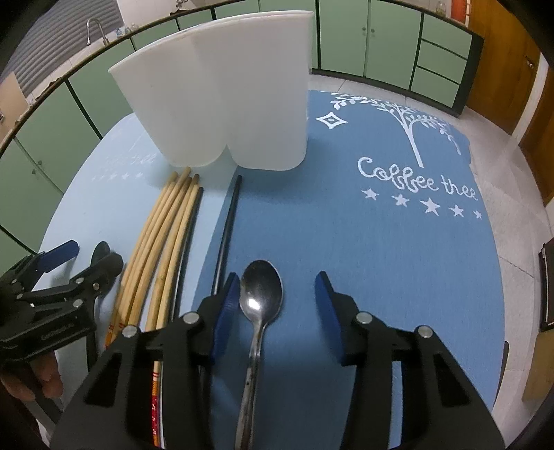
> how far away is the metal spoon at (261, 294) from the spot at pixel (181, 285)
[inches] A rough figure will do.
2 inches
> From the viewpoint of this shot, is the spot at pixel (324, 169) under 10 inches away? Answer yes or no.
yes
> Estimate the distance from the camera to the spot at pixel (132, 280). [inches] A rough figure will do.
Its depth is about 5 inches.
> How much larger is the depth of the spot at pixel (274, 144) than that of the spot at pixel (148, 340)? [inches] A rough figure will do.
Roughly 3 inches farther from the camera.
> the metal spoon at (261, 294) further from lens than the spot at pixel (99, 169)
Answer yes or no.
no
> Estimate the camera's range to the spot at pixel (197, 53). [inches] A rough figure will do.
Maybe 3 inches.
